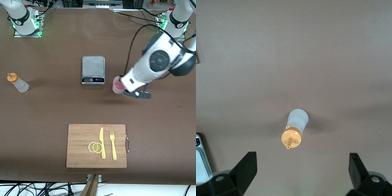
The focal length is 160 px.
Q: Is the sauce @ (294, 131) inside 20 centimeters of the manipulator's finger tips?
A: No
